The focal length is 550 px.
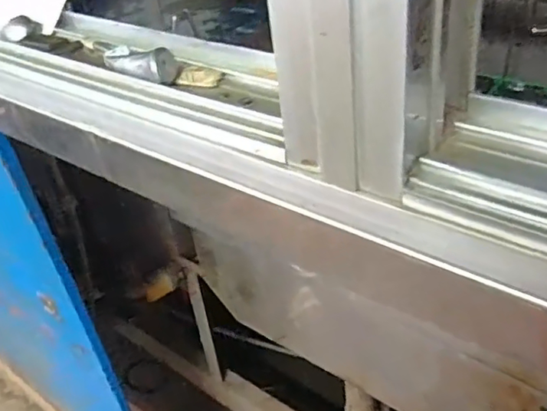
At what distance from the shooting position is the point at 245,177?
14.76 inches

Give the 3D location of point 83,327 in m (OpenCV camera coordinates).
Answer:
(-0.296, 0.190, 0.856)

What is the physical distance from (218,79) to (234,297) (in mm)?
766

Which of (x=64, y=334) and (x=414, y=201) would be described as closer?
(x=414, y=201)

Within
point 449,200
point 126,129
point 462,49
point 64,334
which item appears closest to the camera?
point 449,200

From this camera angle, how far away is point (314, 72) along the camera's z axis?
0.29m

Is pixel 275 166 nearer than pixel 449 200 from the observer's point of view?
No

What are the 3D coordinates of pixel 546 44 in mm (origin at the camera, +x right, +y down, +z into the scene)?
(700, -412, 1411)

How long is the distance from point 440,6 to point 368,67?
48mm

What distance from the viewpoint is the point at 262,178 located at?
361 mm

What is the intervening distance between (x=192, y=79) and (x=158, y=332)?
1.21 metres

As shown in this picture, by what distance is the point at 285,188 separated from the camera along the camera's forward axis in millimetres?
351

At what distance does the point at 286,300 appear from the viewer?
1052 mm

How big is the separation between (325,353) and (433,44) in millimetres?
827

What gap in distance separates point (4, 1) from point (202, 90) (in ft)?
1.11

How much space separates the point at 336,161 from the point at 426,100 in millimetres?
58

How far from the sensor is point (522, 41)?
4.737 feet

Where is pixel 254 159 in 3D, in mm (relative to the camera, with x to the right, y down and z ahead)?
(-12, -30, 358)

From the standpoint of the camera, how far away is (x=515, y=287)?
0.912 feet

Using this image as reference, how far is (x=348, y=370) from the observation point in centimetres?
100.1

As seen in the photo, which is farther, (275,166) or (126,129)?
(126,129)

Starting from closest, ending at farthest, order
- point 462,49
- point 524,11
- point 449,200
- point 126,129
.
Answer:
1. point 449,200
2. point 462,49
3. point 126,129
4. point 524,11

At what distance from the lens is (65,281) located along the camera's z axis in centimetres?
78.3
